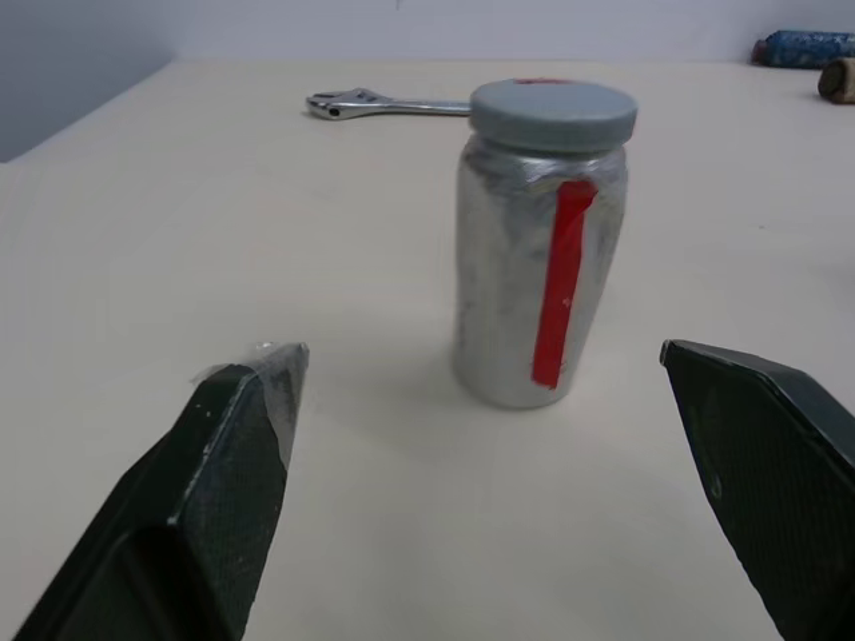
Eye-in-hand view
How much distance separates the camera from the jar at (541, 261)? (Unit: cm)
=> 16.1
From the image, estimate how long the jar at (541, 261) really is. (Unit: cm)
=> 11.2
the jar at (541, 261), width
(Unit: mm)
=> 51
